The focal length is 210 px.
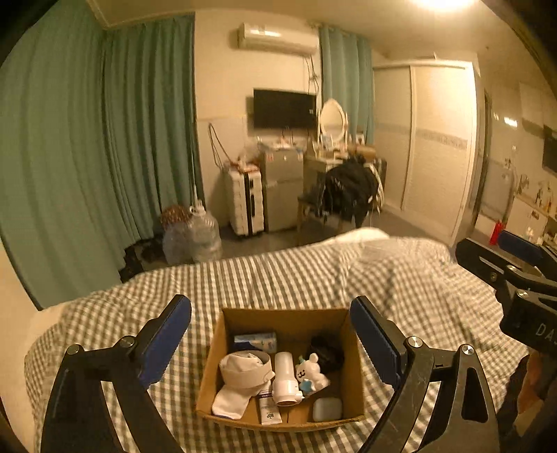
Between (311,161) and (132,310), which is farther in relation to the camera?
(311,161)

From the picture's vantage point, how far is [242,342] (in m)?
0.325

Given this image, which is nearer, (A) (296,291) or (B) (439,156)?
(A) (296,291)

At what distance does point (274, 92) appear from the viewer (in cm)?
175.3

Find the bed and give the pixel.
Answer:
[296, 275]

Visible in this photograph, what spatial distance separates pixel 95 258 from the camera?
1034 millimetres

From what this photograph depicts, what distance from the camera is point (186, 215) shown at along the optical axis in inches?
78.72

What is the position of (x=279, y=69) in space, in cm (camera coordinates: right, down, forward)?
(9.5, -174.9, 171.5)

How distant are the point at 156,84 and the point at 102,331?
6.850 ft

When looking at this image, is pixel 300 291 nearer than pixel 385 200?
Yes

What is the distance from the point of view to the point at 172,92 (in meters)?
1.502

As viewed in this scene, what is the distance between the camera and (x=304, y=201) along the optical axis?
1620 millimetres

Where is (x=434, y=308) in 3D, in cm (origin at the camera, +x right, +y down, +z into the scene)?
(36.3, 15.3, 35.1)

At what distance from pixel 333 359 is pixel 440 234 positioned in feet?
7.768

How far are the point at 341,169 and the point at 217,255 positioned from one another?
1.121 metres

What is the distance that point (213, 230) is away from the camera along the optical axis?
1.587m

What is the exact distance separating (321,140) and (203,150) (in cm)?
123.4

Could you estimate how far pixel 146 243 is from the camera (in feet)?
6.163
